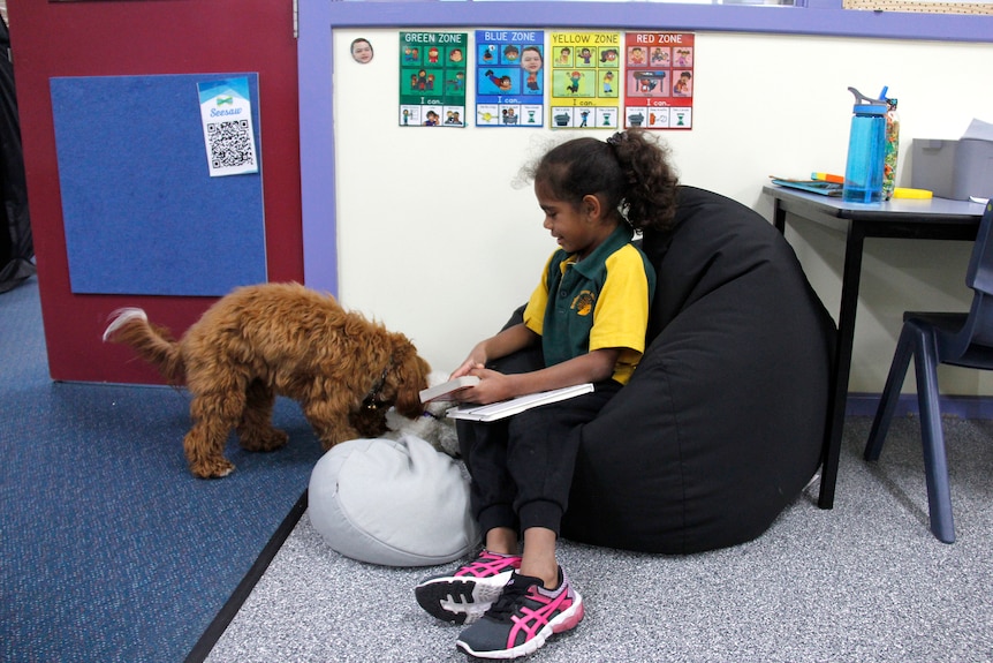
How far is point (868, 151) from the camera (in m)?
2.02
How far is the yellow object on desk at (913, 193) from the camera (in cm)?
217.8
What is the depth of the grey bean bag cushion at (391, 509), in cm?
169.7
